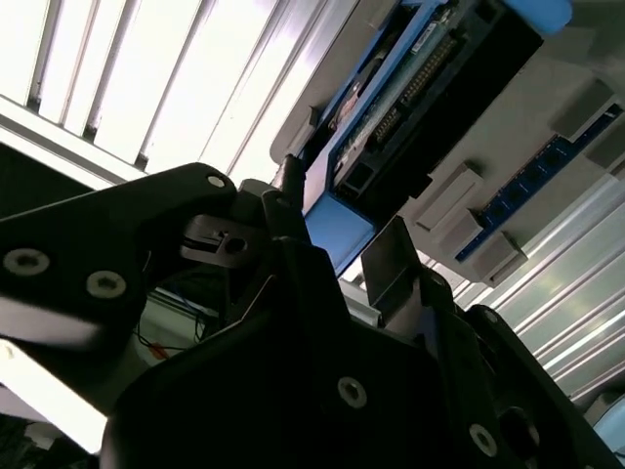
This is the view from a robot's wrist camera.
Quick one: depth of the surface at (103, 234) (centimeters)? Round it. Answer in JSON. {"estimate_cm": 7}
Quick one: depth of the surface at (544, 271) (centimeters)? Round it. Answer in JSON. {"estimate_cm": 32}
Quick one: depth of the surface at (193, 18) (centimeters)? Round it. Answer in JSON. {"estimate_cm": 24}
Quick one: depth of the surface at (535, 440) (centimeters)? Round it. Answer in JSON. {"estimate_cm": 9}
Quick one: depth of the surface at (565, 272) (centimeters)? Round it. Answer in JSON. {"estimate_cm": 32}
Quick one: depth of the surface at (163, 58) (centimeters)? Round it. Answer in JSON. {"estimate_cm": 25}
